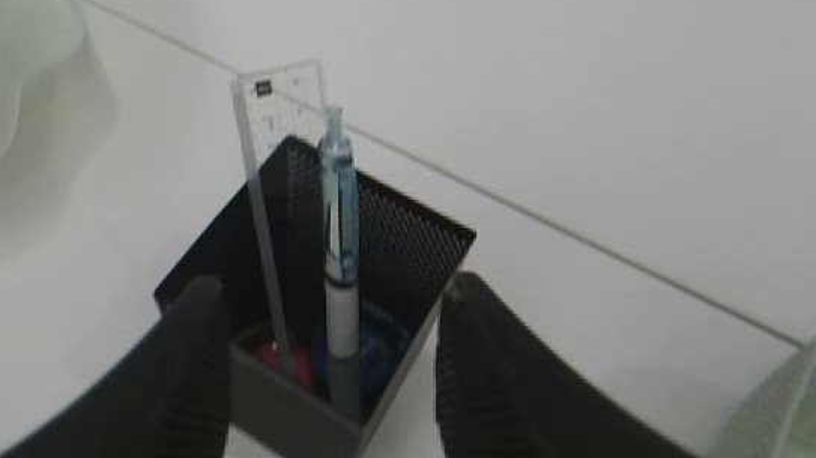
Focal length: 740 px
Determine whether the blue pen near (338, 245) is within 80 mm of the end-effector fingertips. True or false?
false
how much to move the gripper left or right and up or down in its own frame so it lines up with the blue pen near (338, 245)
right by 4 mm; down by 58 mm
